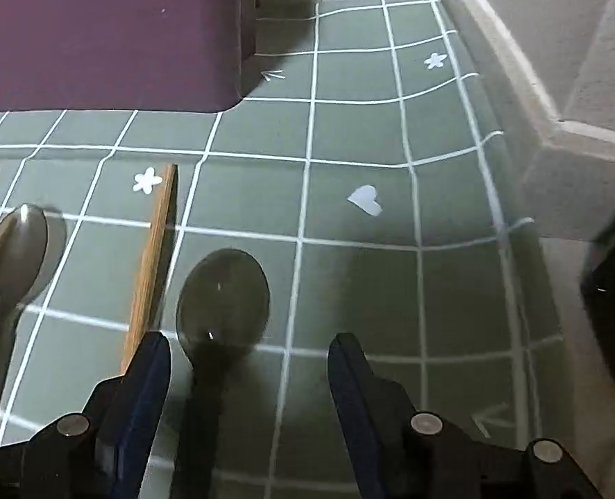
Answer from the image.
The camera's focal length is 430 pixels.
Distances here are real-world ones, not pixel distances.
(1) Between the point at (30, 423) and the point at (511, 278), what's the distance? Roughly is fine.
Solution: 0.19 m
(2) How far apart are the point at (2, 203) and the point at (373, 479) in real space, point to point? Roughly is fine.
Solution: 0.21 m
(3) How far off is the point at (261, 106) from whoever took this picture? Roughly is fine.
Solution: 0.22 m
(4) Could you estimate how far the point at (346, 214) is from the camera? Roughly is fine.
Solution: 0.18 m
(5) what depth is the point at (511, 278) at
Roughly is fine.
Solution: 0.15 m
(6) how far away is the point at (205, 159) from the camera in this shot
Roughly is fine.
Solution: 0.20 m
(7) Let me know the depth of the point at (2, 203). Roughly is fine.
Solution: 0.17 m
